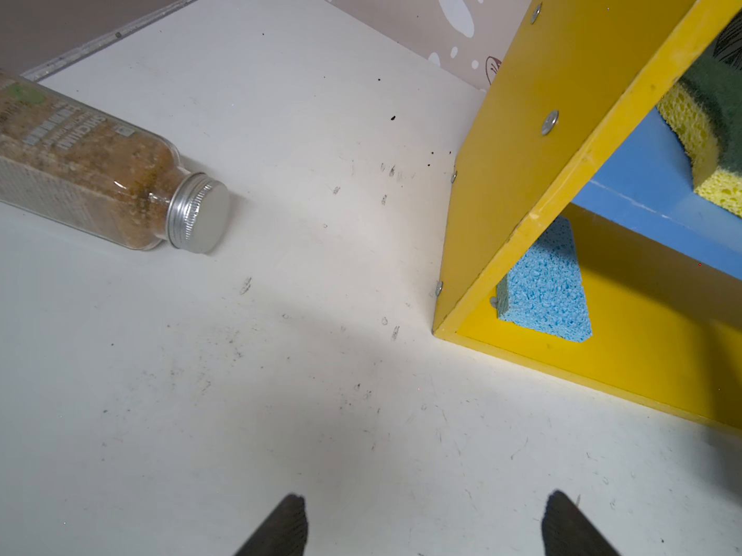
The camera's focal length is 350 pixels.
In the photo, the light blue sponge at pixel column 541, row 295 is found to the right of the gripper.
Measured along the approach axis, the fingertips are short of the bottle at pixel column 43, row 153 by 11.9 centimetres.
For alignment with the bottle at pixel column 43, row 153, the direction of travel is left.
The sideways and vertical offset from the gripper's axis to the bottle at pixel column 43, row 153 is 17.7 centimetres left and 7.3 centimetres up.
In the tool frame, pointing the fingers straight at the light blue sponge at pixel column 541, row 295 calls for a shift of 9.5 centimetres right and 2.8 centimetres down.
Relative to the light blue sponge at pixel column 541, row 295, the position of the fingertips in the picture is lower.
